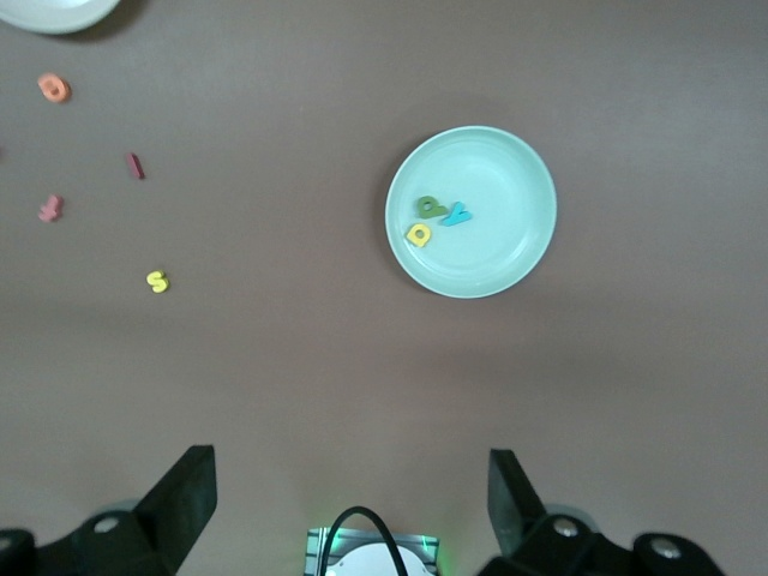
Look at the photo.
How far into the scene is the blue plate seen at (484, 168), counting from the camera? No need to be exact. 54 cm
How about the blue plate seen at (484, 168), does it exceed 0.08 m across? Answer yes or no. Yes
